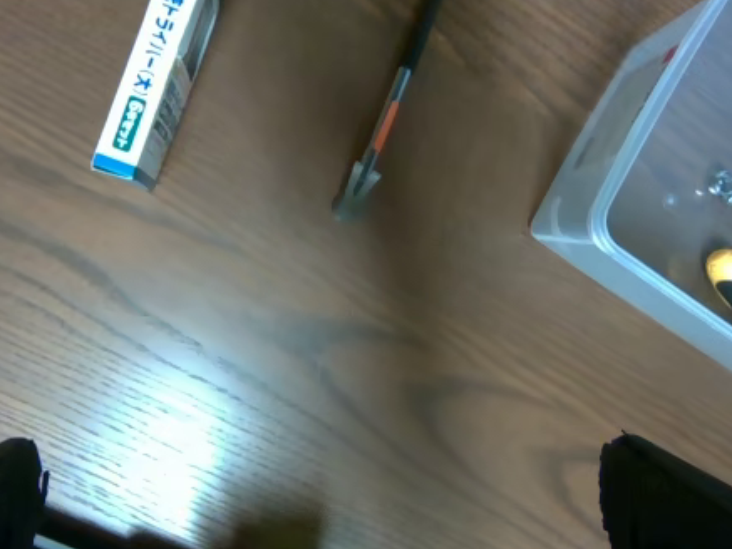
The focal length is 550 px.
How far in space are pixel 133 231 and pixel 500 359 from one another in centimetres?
26.2

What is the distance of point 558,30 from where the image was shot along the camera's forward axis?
15.27 inches

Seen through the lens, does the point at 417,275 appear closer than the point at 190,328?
No

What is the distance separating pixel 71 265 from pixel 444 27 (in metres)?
0.292

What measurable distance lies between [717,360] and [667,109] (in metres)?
0.191

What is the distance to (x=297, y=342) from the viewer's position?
0.360 m

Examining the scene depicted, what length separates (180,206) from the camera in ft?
1.122

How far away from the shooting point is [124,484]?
1.123ft

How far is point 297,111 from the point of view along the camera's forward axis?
35.4 centimetres

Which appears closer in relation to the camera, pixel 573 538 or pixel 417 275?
pixel 417 275

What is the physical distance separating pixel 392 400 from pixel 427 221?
0.409ft

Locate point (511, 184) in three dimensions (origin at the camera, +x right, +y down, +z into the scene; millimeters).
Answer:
(101, -62, 385)

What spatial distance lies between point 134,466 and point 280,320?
13.3cm

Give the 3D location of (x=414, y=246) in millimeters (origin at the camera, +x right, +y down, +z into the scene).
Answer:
(32, -19, 373)

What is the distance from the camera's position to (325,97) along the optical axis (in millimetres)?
357

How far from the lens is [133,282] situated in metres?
0.338

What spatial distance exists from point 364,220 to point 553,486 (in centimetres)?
23.6

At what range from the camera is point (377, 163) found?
1.200 ft

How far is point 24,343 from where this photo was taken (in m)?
0.327

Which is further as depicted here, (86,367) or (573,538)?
(573,538)

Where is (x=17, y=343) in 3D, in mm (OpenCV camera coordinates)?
(-218, 44, 326)
